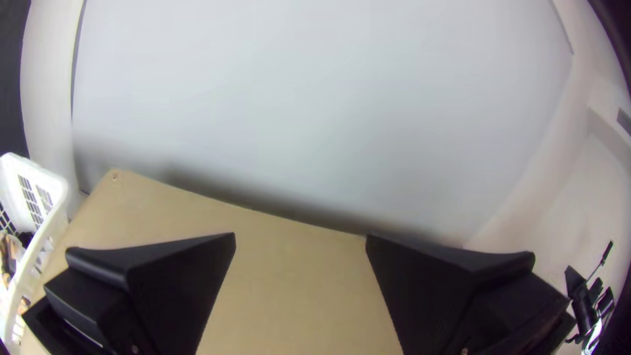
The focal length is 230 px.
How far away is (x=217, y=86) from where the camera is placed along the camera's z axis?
0.485 meters

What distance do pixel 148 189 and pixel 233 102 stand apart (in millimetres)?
283

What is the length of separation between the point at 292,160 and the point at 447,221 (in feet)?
2.411

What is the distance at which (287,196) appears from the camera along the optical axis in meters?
0.695

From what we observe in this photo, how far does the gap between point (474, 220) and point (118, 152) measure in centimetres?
150.3

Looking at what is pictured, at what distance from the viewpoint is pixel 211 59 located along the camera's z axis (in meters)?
0.444

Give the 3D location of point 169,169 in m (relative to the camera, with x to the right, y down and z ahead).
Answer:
(-0.397, -0.036, 0.611)

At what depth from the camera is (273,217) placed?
18.40 inches

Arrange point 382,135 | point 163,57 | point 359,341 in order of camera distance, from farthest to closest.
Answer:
point 382,135
point 163,57
point 359,341

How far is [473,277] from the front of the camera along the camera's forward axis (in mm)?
41

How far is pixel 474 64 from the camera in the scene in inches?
17.32

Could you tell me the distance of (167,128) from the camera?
1.753 feet

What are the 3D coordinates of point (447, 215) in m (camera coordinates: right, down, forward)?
(0.632, 0.145, 0.810)

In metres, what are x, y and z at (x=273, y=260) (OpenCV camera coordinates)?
(-0.047, 0.138, 0.382)

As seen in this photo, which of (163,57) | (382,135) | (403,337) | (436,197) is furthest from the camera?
(436,197)

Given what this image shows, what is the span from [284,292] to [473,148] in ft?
2.454

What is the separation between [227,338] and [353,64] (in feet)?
1.904

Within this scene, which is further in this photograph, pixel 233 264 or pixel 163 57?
pixel 163 57

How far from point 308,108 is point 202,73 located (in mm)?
276

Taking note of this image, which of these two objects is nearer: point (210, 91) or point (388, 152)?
point (210, 91)

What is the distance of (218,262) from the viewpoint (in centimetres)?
8.3

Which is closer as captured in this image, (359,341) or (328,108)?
(359,341)

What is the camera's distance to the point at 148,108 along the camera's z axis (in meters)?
0.493
